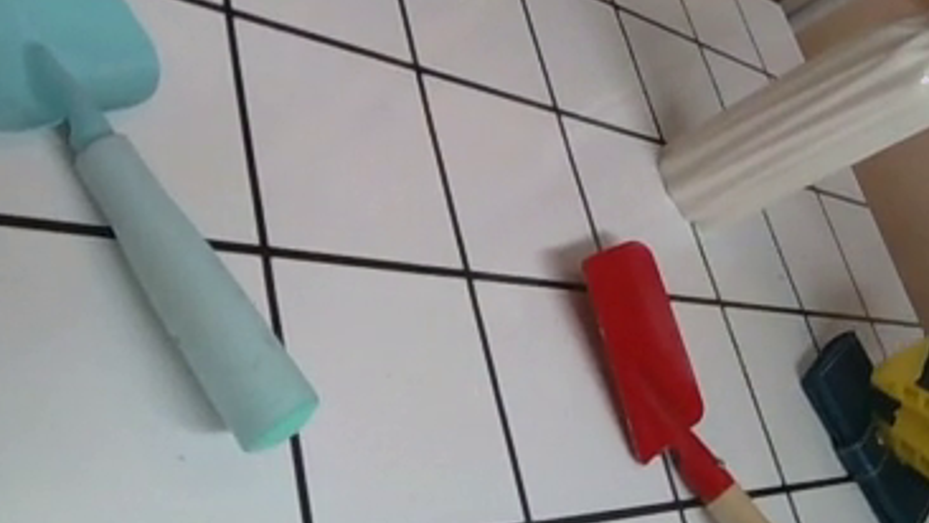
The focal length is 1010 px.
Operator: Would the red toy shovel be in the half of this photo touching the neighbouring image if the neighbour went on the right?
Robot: Yes.
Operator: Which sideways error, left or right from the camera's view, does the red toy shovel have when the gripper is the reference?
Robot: Right.
